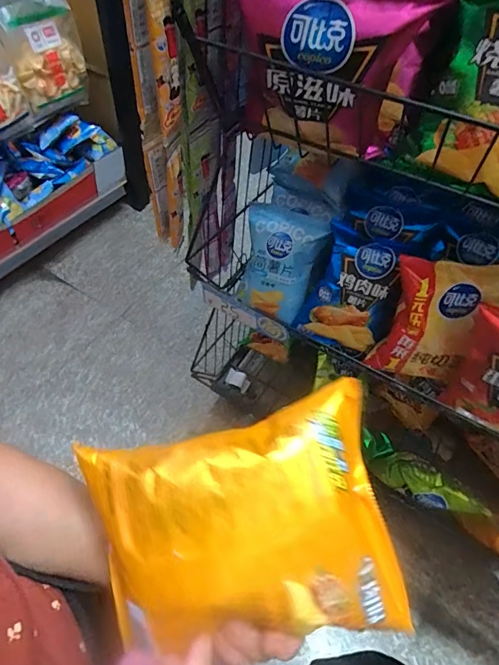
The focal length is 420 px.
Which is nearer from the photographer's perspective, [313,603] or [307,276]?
[313,603]

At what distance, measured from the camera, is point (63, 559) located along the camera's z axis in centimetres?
33.4

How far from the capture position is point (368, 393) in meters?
0.894

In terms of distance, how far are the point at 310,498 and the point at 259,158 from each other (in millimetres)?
482

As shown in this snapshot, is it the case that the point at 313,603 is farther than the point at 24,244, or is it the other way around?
the point at 24,244

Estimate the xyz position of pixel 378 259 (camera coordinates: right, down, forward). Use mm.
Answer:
(175, -101, 577)

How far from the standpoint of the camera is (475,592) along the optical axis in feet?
2.709

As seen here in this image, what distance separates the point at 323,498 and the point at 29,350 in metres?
0.996

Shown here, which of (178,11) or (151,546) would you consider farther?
(178,11)

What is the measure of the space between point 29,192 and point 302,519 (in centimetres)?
118.5

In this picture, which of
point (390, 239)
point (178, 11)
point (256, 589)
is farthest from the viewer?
point (390, 239)

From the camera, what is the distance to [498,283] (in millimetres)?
539

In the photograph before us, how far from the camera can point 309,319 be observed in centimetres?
64.0

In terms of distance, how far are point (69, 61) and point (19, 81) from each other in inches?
5.67

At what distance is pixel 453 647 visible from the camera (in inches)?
30.12

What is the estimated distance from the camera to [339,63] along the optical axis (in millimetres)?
329

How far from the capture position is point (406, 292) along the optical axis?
55.5 cm

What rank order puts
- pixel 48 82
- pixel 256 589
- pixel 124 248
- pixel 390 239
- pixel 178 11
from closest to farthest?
pixel 256 589 < pixel 178 11 < pixel 390 239 < pixel 48 82 < pixel 124 248

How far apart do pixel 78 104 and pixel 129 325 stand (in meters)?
0.629

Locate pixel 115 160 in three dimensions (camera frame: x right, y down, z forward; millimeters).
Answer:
(-407, -522, 1231)

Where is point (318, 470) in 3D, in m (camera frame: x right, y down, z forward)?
(0.042, 0.085, 0.268)

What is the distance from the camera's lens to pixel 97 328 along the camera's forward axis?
1.104m

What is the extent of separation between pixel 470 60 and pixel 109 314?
0.986 meters
